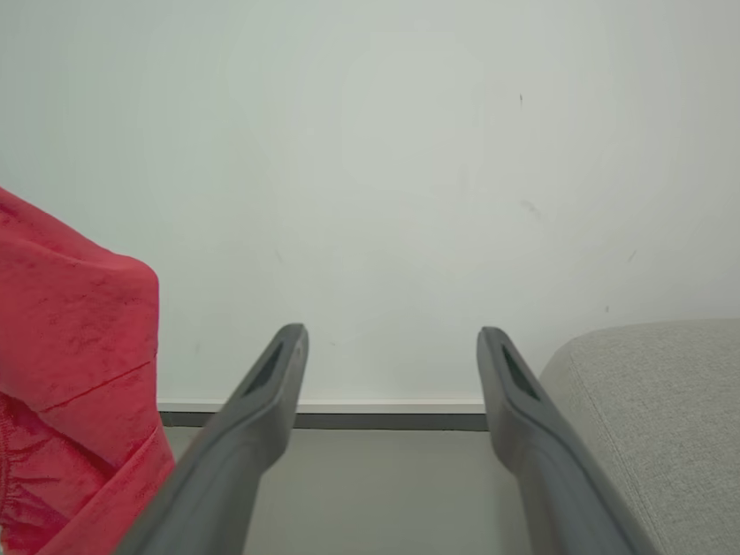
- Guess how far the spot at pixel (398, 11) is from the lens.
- The spot at pixel (398, 11) sits about 61.6 centimetres away.
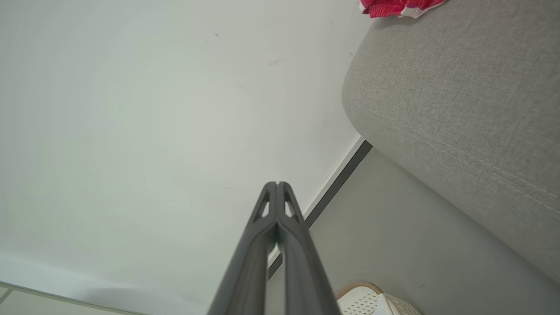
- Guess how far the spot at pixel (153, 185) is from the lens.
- The spot at pixel (153, 185) sits about 71.7 centimetres away.
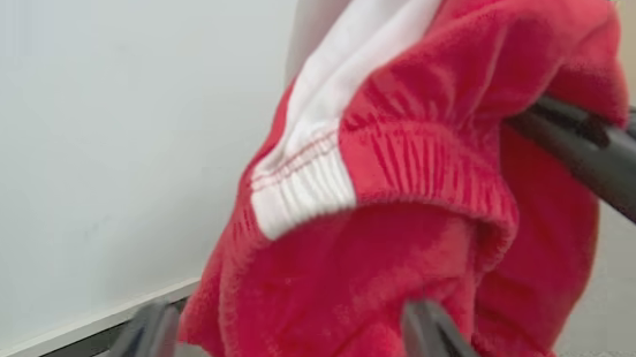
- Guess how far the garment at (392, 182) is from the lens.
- The garment at (392, 182) sits about 12.5 centimetres away.
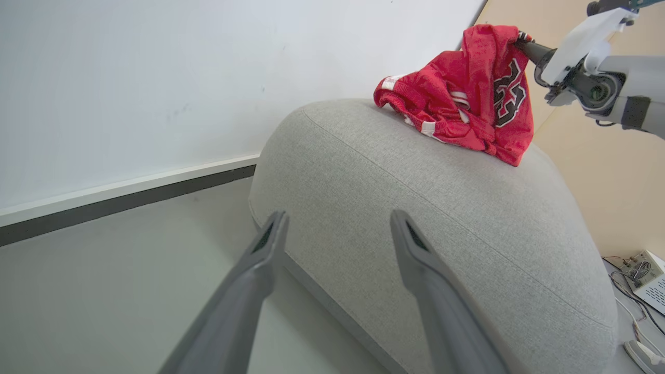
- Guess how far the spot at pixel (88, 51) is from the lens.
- The spot at pixel (88, 51) sits about 32.8 centimetres away.
